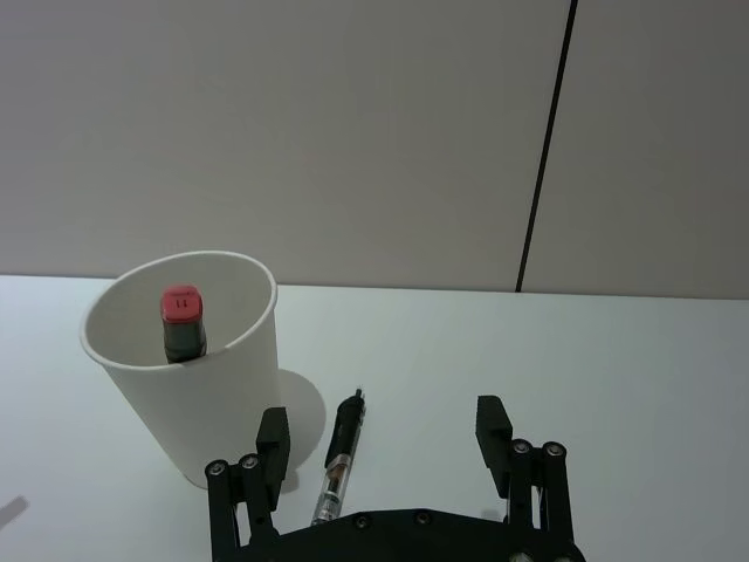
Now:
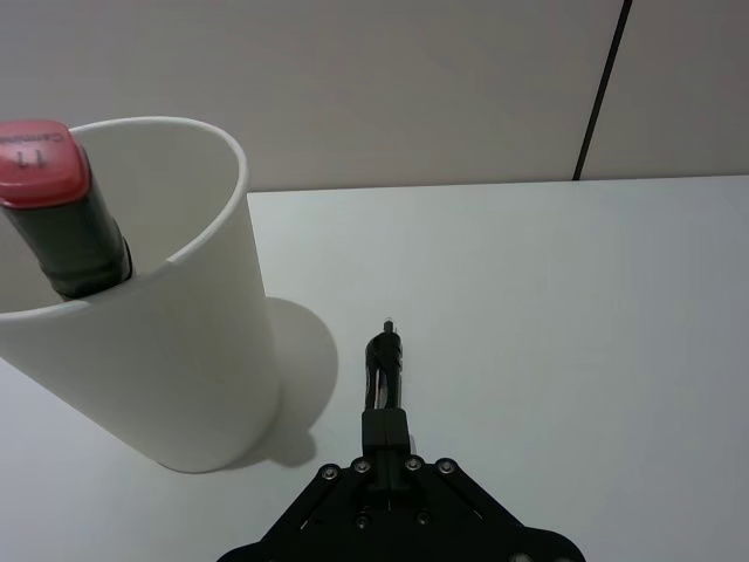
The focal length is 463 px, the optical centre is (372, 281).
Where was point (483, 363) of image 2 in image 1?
[423, 425]
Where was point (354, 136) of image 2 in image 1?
[348, 250]
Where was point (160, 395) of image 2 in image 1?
[204, 423]
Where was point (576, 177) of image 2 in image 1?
[518, 289]
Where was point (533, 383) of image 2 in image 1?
[456, 441]
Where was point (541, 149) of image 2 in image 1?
[489, 266]
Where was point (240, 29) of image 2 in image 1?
[271, 178]
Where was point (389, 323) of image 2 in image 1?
[359, 390]
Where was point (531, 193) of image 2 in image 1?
[480, 300]
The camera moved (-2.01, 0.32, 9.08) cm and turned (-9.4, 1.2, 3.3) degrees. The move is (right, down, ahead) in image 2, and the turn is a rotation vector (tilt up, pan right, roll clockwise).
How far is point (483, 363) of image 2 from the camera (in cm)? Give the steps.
Match in image 1: (423, 425)
Lens distortion: small
Corrected for the turn = (423, 425) rotated by (9.4, -1.2, -3.3) degrees = (417, 342)
Disparity in x = 417 - 483 = -66 px
Pixels from centre = 417 - 372 = 45 px
Depth = (focal length * move right - pixels from centre * move ahead) / disparity = (463 * (-2.01) - 45 * 9.08) / (-66) = (-930.63 - 408.6) / (-66) = -1339.23 / (-66) = 20.3 cm
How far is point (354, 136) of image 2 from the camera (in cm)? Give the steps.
Match in image 1: (348, 250)
Lens distortion: small
Corrected for the turn = (348, 250) rotated by (9.4, -1.2, -3.3) degrees = (334, 174)
Disparity in y = 174 - 136 = 38 px
Pixels from centre = 174 - 281 = -107 px
Depth = (focal length * move down - pixels from centre * move ahead) / disparity = (463 * 0.32 - (-107) * 9.08) / 38 = (148.16 - (-971.56)) / 38 = 1119.72 / 38 = 29.5 cm
